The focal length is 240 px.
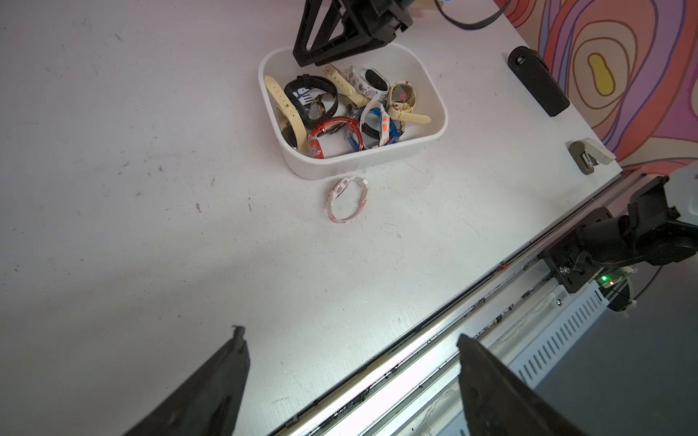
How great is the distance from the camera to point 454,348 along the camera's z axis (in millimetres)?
307

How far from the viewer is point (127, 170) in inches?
10.94

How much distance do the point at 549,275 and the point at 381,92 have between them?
37.1 centimetres

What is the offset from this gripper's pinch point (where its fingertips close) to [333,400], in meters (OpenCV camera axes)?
(-0.017, 0.133, 0.161)

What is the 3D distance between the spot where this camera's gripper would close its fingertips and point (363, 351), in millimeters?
209

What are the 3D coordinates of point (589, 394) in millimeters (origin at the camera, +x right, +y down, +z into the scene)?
(323, 227, 328)

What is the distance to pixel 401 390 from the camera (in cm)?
27.7

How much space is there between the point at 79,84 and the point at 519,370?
644mm

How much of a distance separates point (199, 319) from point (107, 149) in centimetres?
21.4

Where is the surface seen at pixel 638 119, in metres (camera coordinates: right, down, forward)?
(0.618, -0.190, 0.520)

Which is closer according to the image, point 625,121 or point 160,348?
point 160,348

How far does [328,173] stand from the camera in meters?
0.326

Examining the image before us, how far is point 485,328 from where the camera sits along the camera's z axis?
0.327 meters

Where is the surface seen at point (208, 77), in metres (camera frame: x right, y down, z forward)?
(-0.198, -0.181, 0.343)

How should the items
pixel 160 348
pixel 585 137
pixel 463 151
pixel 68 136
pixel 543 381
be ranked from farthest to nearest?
pixel 585 137, pixel 463 151, pixel 543 381, pixel 68 136, pixel 160 348

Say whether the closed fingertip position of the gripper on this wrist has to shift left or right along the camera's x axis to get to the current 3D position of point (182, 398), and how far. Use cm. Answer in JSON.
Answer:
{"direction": "left", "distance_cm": 4.5}

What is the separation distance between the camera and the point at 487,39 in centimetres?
55.3

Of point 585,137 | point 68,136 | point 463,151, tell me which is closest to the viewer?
point 68,136

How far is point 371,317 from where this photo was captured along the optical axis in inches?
11.56

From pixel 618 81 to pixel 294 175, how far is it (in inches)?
28.32

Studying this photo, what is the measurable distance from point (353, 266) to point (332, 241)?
4.0 cm

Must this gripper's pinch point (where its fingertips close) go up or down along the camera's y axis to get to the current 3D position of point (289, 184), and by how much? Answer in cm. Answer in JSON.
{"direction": "up", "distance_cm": 8.7}

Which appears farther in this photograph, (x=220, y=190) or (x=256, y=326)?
(x=220, y=190)

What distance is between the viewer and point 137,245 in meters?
0.257

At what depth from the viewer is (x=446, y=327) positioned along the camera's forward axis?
1.034ft

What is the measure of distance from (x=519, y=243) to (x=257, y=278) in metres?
0.391
